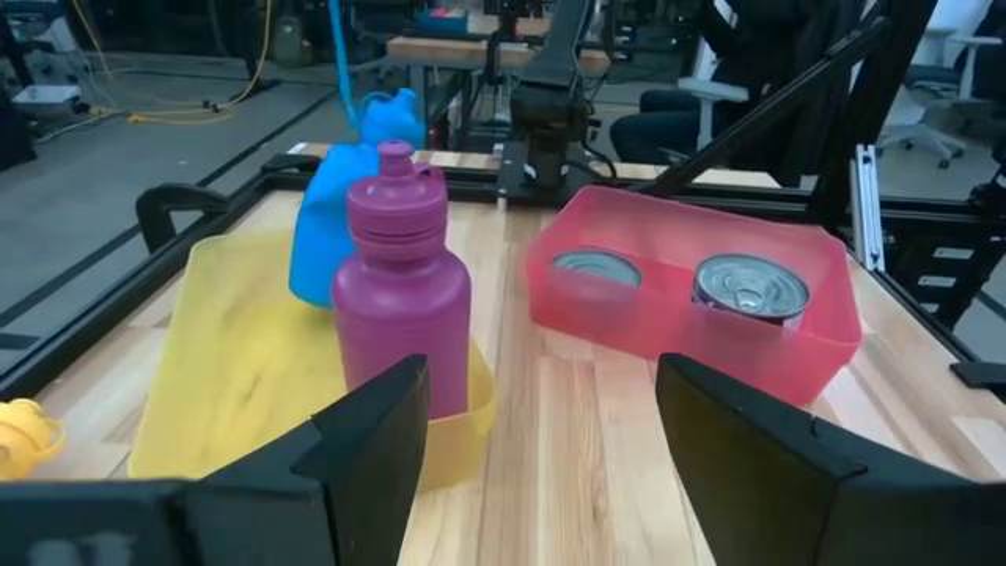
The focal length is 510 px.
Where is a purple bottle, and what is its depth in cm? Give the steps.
Location: (403, 282)
Opposite edges: (334, 279), (469, 279)
Size in the image = 469 - 334 = 135 px
Physical size: about 6.7 cm
Depth = focal length * physical size / size in the image = 510 * 6.7 / 135 = 25.3 cm
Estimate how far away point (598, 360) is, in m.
0.421
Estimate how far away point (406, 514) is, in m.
0.088
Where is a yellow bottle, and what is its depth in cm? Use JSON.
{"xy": [29, 447], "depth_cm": 28.3}
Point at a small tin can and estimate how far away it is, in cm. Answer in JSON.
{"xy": [745, 285], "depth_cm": 40.3}
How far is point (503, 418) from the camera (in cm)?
36.4
